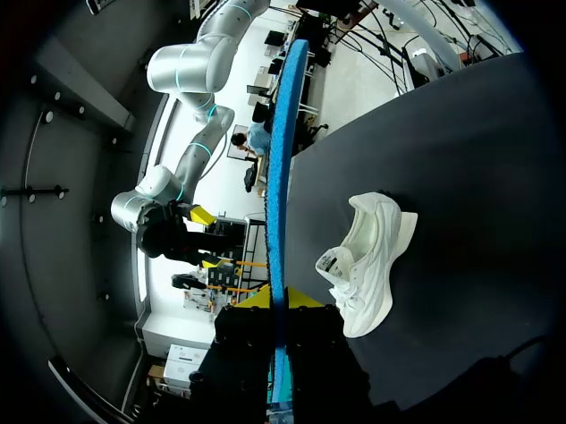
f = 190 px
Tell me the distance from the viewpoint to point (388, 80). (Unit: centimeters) around 125.3 cm
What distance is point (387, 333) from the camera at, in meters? around 0.262 m
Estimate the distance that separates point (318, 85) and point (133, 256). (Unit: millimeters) around 4455 mm
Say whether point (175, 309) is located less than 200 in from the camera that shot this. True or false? true
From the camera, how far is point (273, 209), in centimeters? around 7.1 cm
